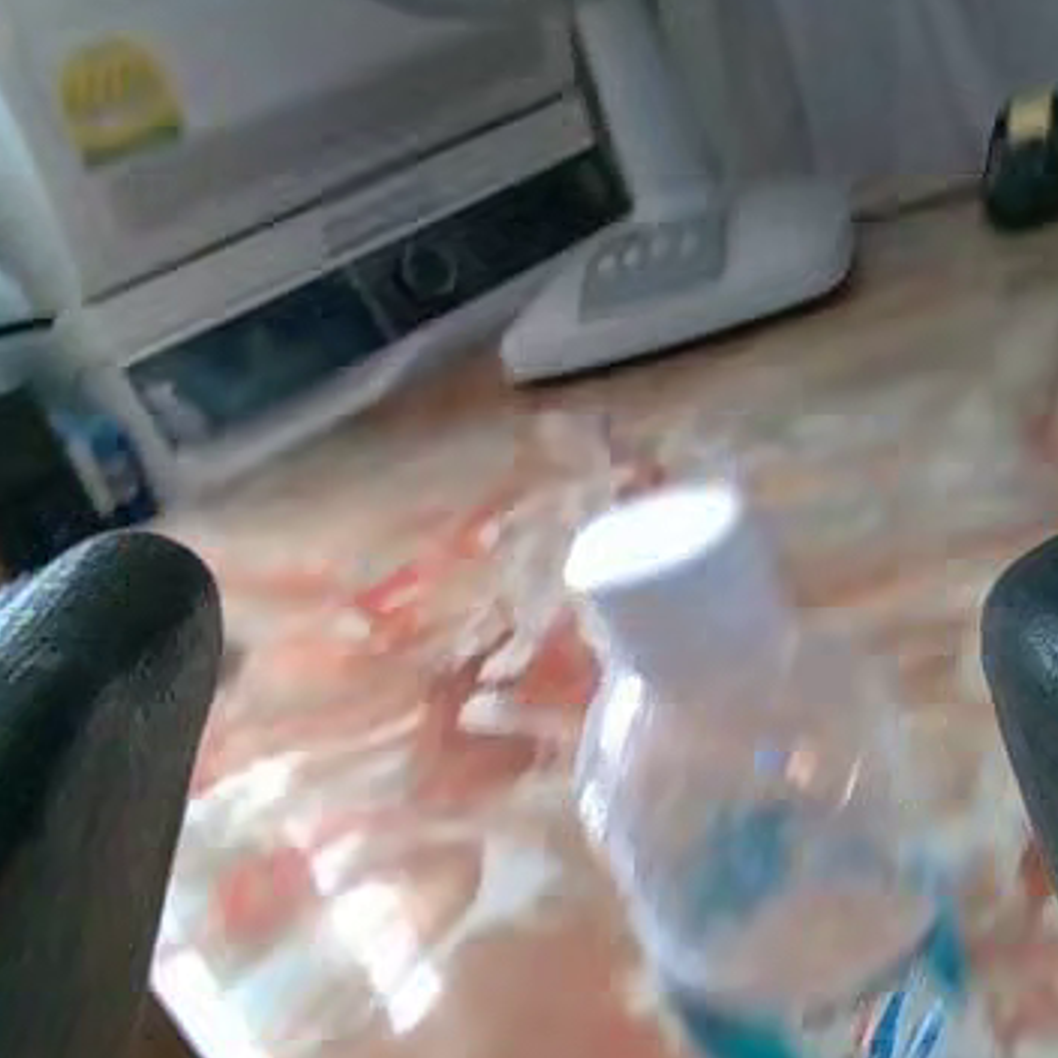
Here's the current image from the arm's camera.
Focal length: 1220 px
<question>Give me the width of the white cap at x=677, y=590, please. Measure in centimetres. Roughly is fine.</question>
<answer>3 centimetres</answer>
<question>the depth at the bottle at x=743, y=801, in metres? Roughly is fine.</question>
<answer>0.19 metres</answer>
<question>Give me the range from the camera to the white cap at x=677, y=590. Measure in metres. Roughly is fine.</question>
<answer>0.18 metres</answer>
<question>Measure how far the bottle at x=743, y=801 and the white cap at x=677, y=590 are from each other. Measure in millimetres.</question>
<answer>37 millimetres</answer>
